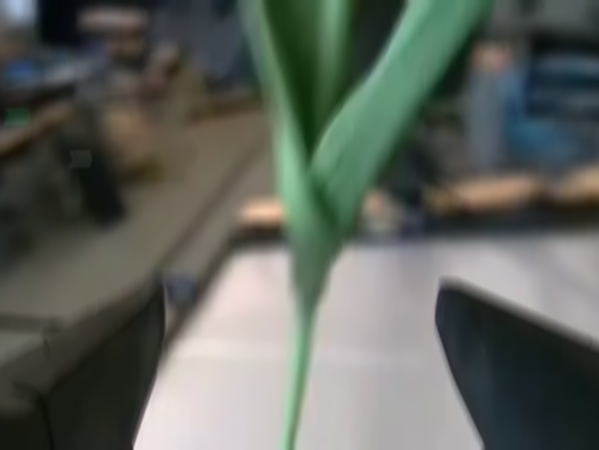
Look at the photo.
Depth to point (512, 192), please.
Around 0.825 metres
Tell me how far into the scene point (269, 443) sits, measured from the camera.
Around 0.554 metres
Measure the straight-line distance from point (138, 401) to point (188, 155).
Around 4.340 metres
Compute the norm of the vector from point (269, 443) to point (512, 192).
Around 0.572 metres
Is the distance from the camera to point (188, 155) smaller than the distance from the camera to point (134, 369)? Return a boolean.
False
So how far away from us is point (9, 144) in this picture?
Around 3.365 metres
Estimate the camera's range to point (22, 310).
Around 2.741 metres
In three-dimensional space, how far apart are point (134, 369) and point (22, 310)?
Around 3.173 metres
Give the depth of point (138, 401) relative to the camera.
Around 0.089 metres
